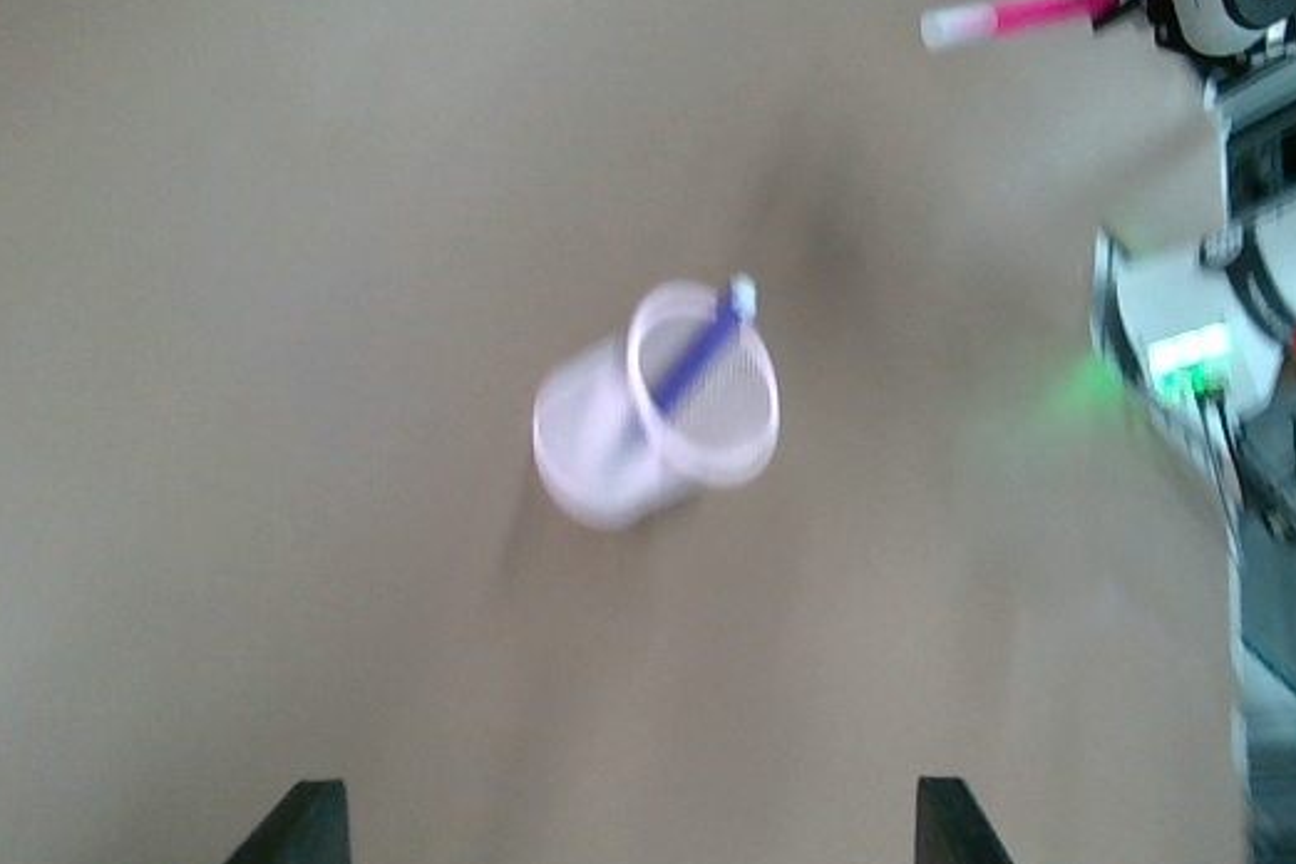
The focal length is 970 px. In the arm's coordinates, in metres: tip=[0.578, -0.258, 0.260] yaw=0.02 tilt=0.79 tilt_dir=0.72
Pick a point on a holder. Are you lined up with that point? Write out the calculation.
Holder: pixel (616, 465)
Spot straight below the gripper: (239, 820)
Gap right in the picture: about 0.141 m
Gap up in the picture: about 0.162 m
Picture right, in the arm's axes = (cos(yaw), sin(yaw)) = (cos(0.02), sin(0.02)) = (1.000, 0.020)
Picture up, in the arm's axes = (-sin(yaw), cos(yaw)) = (-0.020, 1.000)
Move = gap right * picture right + gap up * picture up = 0.141 * (1.000, 0.020) + 0.162 * (-0.020, 1.000) = (0.138, 0.165) m
New position = tip + move = (0.578, -0.258) + (0.138, 0.165) = (0.716, -0.093) m
Distance to move = sqrt(0.138^2 + 0.165^2) = 0.215 m
Lined up (within 0.02 m)? 0.215 >= 0.02, so no
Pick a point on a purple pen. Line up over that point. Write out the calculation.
Purple pen: pixel (703, 353)
Spot straight below the gripper: (239, 820)
Gap right in the picture: about 0.148 m
Gap up in the picture: about 0.199 m
Picture right, in the arm's axes = (cos(yaw), sin(yaw)) = (cos(0.02), sin(0.02)) = (1.000, 0.020)
Picture up, in the arm's axes = (-sin(yaw), cos(yaw)) = (-0.020, 1.000)
Move = gap right * picture right + gap up * picture up = 0.148 * (1.000, 0.020) + 0.199 * (-0.020, 1.000) = (0.144, 0.202) m
New position = tip + move = (0.578, -0.258) + (0.144, 0.202) = (0.722, -0.056) m
Distance to move = sqrt(0.144^2 + 0.202^2) = 0.248 m
Lined up before the move (within 0.02 m)? 0.248 >= 0.02, so no
